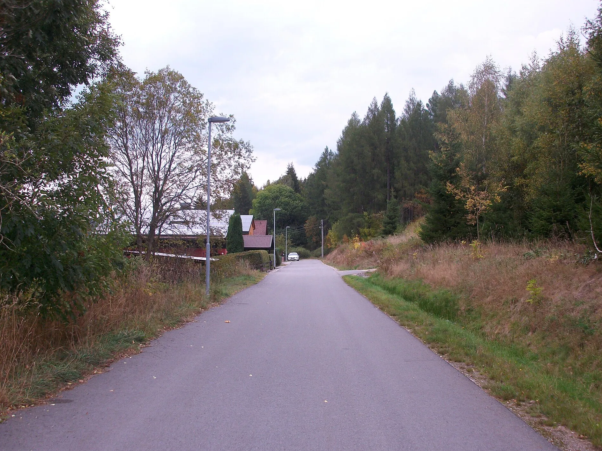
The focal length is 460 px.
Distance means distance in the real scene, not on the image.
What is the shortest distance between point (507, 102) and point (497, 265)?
24177 millimetres

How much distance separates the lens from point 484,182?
83.7 ft

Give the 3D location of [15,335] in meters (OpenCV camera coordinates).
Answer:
(-3.87, 1.49, 6.24)

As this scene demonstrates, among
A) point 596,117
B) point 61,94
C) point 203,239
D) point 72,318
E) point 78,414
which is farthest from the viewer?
point 203,239

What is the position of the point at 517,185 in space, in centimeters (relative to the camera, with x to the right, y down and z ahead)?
(1230, -226, 2574)

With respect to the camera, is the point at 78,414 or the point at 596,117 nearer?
the point at 78,414

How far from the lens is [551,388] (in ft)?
18.9

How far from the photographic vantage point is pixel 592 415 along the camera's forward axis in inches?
189

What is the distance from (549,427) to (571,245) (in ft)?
30.5

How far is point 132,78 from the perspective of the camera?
15.9 metres

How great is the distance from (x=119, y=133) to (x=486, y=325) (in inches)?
587

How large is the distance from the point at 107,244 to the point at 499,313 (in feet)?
27.9

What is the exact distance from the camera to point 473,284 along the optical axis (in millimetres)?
12853

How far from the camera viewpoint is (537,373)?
6658mm

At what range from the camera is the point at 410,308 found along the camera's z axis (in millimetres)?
13929

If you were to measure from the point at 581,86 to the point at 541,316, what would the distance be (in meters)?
13.7

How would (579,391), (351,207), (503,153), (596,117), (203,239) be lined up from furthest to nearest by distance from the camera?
1. (351,207)
2. (503,153)
3. (203,239)
4. (596,117)
5. (579,391)

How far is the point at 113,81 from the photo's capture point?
408 inches

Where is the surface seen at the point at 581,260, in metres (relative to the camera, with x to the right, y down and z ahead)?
(6.28, 0.79, 10.17)

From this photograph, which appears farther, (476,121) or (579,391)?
(476,121)

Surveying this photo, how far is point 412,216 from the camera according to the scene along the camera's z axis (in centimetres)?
5666

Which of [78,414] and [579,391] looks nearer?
[78,414]

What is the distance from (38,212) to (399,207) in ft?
158
